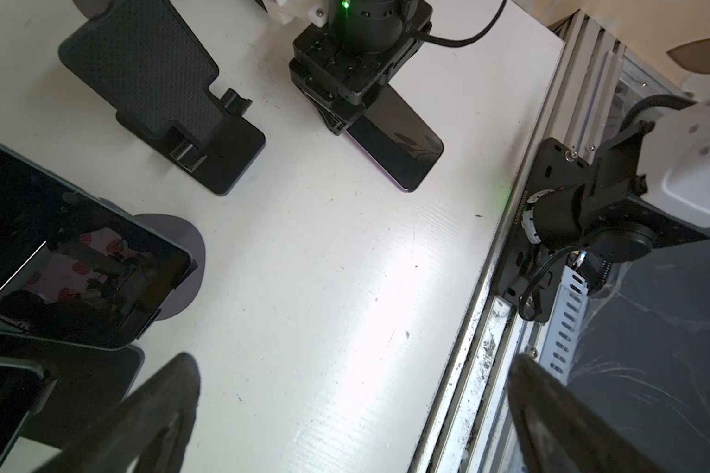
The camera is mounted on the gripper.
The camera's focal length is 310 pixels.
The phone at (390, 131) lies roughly 269 mm from the fingertips.
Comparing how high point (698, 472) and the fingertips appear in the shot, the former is lower.
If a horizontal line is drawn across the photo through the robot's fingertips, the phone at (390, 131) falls above it.
